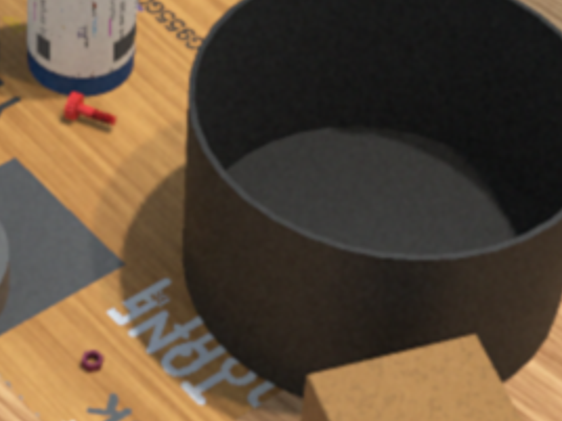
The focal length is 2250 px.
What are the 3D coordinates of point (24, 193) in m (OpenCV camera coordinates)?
(-0.132, -0.009, 1.157)

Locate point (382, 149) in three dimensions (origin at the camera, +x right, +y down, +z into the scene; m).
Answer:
(0.054, -0.032, 1.194)

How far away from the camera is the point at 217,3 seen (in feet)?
4.162

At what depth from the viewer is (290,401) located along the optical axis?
3.541 feet

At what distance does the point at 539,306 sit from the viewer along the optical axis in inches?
42.08

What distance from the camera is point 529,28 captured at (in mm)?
1118

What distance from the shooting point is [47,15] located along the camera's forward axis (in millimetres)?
1172

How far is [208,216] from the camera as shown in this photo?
3.445 ft

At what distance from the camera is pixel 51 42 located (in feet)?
3.885

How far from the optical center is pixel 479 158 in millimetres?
1193

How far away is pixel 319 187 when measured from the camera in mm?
1172

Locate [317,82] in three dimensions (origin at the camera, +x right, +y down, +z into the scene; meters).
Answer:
(0.019, -0.067, 1.175)
